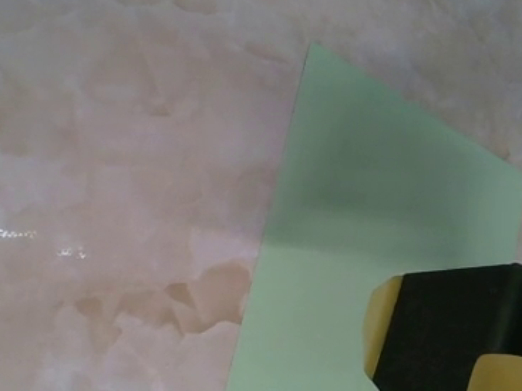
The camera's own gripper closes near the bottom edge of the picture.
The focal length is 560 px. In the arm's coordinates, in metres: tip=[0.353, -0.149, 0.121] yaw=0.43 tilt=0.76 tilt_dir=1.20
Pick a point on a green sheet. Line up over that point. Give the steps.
Green sheet: at (384, 194)
Spot straight below the gripper: (5, 290)
Error right in the image ≈ 0.184 m
Error up in the image ≈ 0.034 m
Image right, in the arm's axes = (cos(yaw), sin(yaw)) = (cos(0.43), sin(0.43)) = (0.909, 0.417)
Image up, in the arm's axes = (-sin(yaw), cos(yaw)) = (-0.417, 0.909)
Move = error right × image right + error up × image up = 0.184 × (0.909, 0.417) + 0.034 × (-0.417, 0.909) = (0.153, 0.108) m
Goal = tip + move = (0.353, -0.149) + (0.153, 0.108) = (0.506, -0.041) m
Distance to move = √(0.153² + 0.108²) = 0.187 m
Lined up before the move (within 0.02 m)? 0.187 ≥ 0.02, so no
